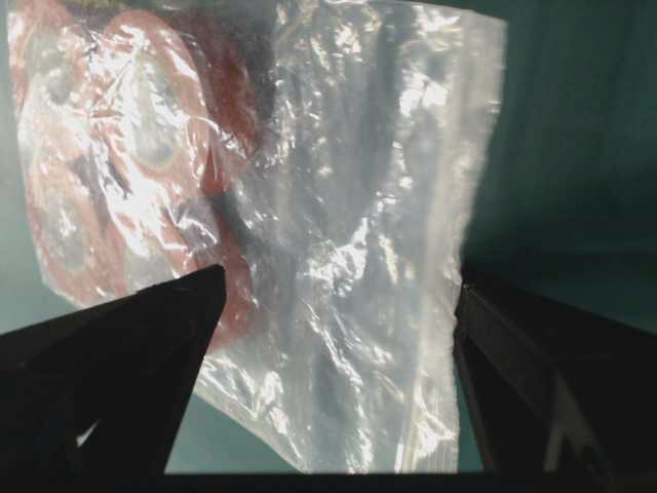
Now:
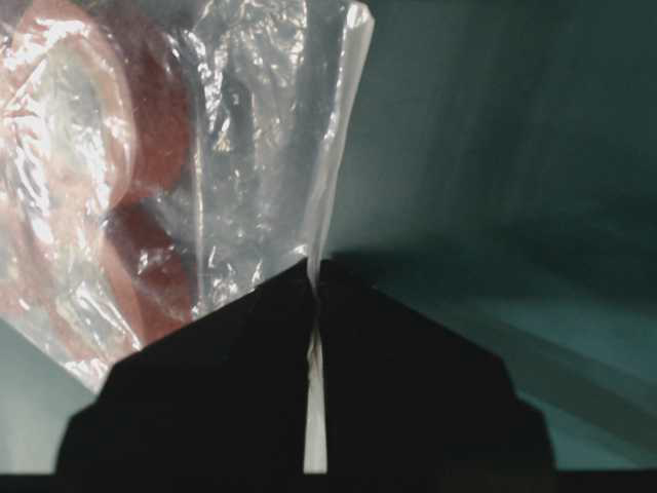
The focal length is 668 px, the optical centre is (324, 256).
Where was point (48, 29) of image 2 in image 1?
[134, 36]
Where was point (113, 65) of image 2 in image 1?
[196, 69]
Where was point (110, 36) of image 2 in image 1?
[194, 43]
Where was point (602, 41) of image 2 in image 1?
[644, 46]
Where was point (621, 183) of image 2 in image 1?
out of view
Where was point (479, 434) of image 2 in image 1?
on the gripper
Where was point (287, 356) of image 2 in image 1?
on the gripper
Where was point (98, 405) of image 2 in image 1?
on the gripper
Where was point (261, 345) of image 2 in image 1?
on the gripper
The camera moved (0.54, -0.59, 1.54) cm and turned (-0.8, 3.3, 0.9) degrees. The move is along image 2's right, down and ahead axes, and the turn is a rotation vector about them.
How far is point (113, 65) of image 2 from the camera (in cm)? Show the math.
Match in image 1: (196, 69)
Lens distortion: small
With the camera's turn undone = (196, 69) rotated by (0.8, -3.3, -0.9) degrees = (152, 59)
Shift in x = 152 - 113 = 39 px
Pixels from centre = 152 - 324 = -172 px
Depth = (focal length × move right - pixels from centre × move ahead) / shift = (668 × 0.54 - (-172) × 1.54) / 39 = (360.72 - (-264.88)) / 39 = 625.6 / 39 = 16.0 cm
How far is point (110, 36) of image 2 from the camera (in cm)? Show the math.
Match in image 1: (194, 43)
Lens distortion: small
With the camera's turn undone = (194, 43) rotated by (0.8, -3.3, -0.9) degrees = (149, 32)
Shift in x = 149 - 110 = 39 px
Pixels from centre = 149 - 324 = -175 px
Depth = (focal length × move right - pixels from centre × move ahead) / shift = (668 × 0.54 - (-175) × 1.54) / 39 = (360.72 - (-269.5)) / 39 = 630.22 / 39 = 16.2 cm
